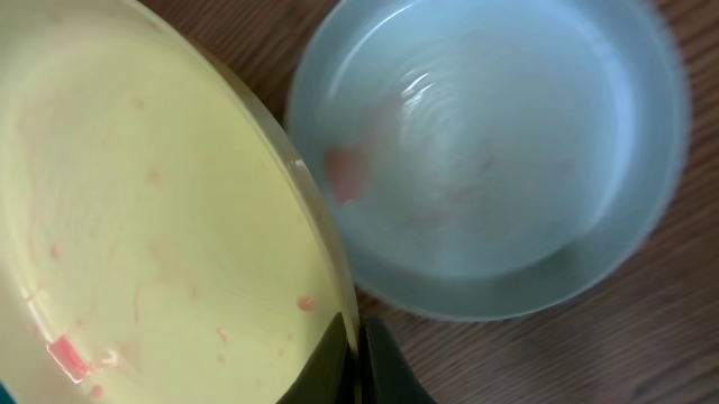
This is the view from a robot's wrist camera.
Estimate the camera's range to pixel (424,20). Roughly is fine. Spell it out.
nineteen centimetres
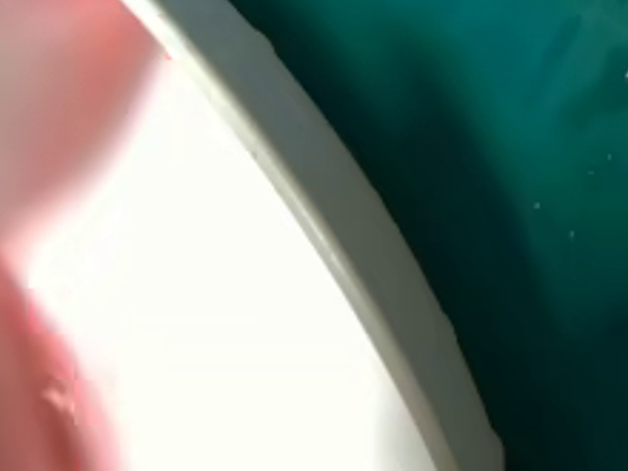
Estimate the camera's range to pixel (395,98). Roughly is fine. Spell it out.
eight centimetres
